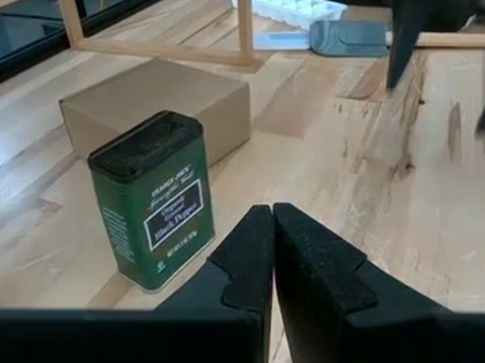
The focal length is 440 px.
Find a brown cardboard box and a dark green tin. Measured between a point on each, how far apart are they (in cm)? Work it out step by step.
Brown cardboard box: pixel (164, 86), depth ≈ 35.9 cm
Dark green tin: pixel (149, 167), depth ≈ 22.0 cm
Offset across the image ≈ 6.3 cm
Depth offset = 35.9 - 22.0 = 13.9 cm
Distance = sqrt(offset across the image^2 + depth offset^2) = sqrt(6.3^2 + 13.9^2) = 15.3 cm
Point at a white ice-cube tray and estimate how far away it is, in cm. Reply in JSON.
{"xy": [290, 7], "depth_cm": 63.5}
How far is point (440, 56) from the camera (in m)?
0.50
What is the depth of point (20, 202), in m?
0.33
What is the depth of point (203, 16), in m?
0.69
